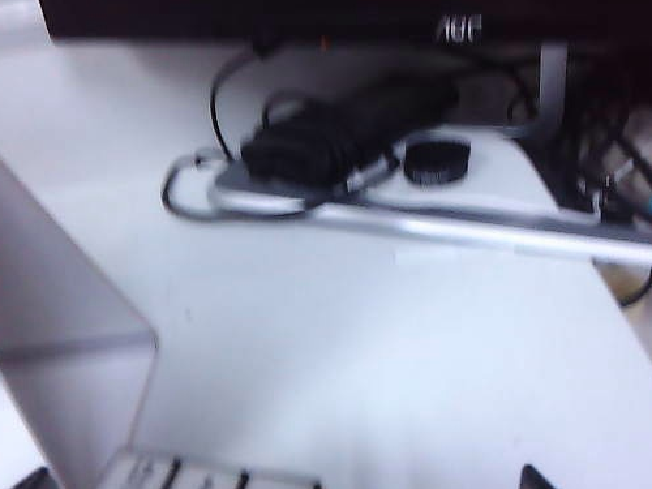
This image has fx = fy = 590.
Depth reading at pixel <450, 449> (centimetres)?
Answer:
20.5 centimetres
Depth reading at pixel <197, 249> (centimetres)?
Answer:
32.6 centimetres
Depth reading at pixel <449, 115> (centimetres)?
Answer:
41.8 centimetres
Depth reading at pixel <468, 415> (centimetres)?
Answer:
21.4 centimetres
